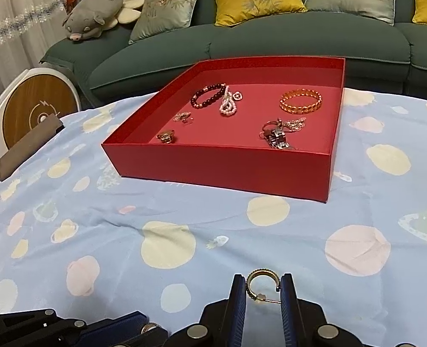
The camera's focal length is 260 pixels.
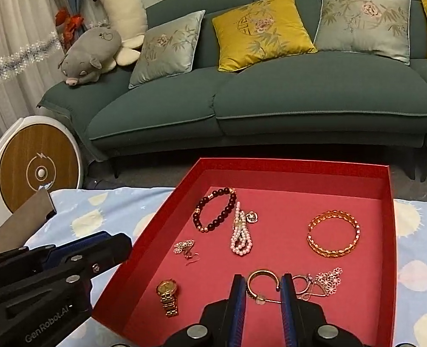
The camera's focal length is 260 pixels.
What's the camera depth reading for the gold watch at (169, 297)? 22.6 centimeters
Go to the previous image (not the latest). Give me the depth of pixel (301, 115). 30.6 centimeters
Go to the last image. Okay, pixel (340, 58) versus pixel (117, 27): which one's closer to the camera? pixel (340, 58)
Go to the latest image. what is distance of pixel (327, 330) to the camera 6.5 centimeters
